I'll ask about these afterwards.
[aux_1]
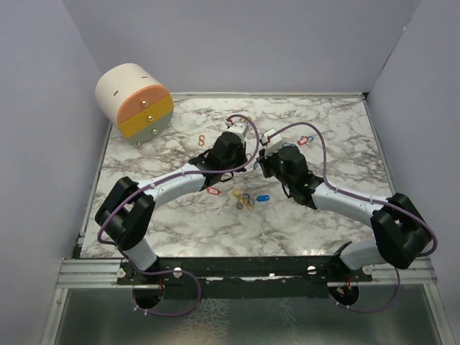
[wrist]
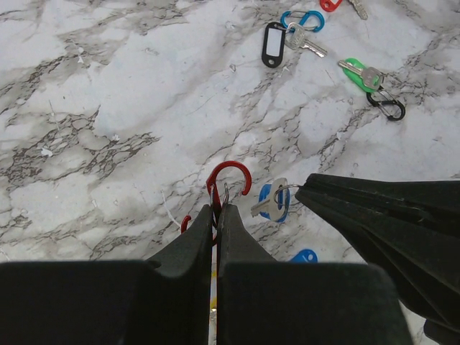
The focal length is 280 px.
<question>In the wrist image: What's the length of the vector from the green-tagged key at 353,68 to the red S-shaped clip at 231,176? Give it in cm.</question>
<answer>18.7 centimeters.</answer>
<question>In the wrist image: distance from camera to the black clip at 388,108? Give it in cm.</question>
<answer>32.2 centimeters.</answer>
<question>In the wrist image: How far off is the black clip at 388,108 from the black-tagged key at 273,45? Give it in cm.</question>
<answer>15.2 centimeters.</answer>
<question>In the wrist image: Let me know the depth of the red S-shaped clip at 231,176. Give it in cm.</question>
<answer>26.9 centimeters.</answer>
